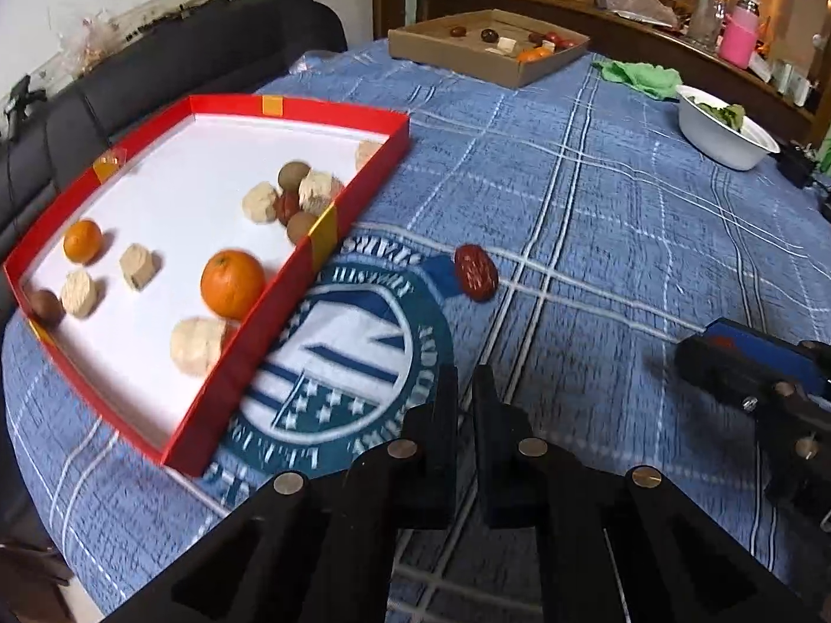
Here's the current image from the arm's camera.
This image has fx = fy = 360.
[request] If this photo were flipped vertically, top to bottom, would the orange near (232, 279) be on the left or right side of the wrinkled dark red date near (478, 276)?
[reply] left
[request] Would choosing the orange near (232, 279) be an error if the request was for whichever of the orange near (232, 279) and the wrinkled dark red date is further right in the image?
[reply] yes
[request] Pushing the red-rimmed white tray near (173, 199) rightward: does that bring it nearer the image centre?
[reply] yes
